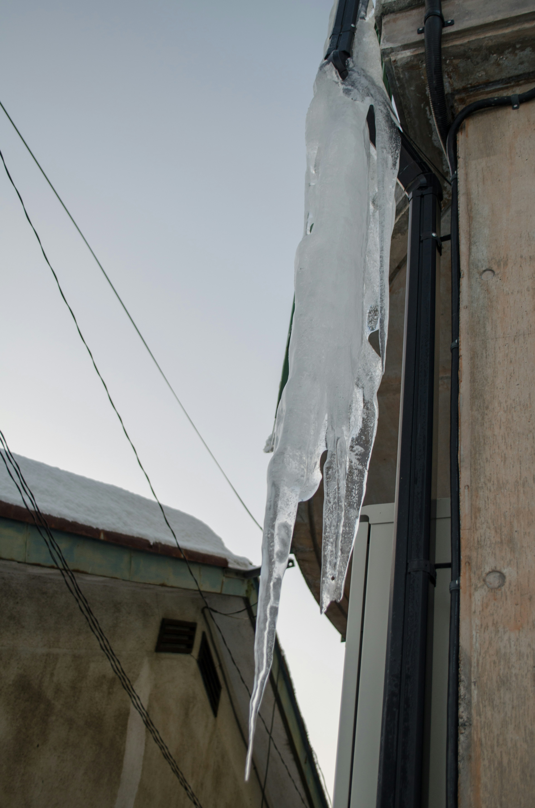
- the metal ventilation grate at (209, 674) camera distance (metres): 3.06
